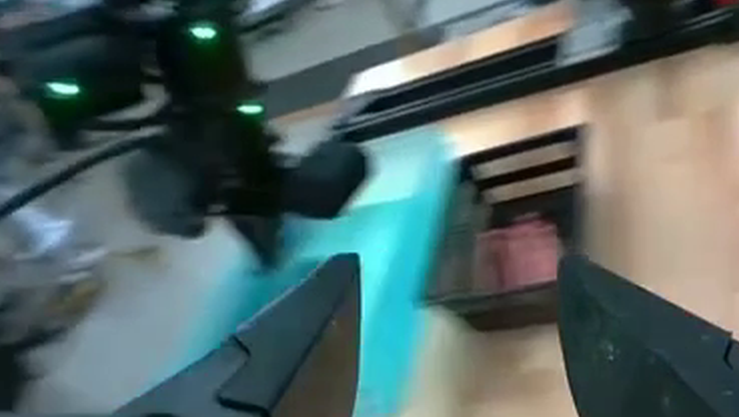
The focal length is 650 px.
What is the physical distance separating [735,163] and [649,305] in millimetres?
425

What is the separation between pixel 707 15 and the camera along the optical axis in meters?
0.555

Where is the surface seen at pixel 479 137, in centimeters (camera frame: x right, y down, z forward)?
(11.0, -7.1, 63.9)

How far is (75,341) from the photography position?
2.648 meters

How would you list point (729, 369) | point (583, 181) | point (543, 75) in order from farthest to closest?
point (543, 75)
point (583, 181)
point (729, 369)

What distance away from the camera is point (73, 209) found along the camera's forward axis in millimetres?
3803

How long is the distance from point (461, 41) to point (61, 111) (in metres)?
0.556

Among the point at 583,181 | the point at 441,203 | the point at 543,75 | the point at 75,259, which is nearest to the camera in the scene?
the point at 583,181

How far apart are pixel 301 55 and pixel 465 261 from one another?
346.6 centimetres

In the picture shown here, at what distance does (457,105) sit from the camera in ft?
2.257

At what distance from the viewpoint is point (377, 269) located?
0.571 metres

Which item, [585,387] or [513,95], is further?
[513,95]

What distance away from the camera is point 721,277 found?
38.8 cm

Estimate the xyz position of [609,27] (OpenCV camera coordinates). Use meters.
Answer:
(0.236, -0.178, 0.614)

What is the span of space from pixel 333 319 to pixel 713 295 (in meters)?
0.371

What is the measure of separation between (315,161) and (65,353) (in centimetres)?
254.5

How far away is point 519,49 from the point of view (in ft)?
2.278

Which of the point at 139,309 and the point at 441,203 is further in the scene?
the point at 139,309

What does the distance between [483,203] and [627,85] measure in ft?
0.597

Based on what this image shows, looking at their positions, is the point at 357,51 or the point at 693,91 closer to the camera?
the point at 693,91

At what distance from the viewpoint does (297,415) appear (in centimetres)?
6.5

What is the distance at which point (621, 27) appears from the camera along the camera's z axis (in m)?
0.600

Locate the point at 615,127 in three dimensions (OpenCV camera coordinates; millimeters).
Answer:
(212, -70, 542)
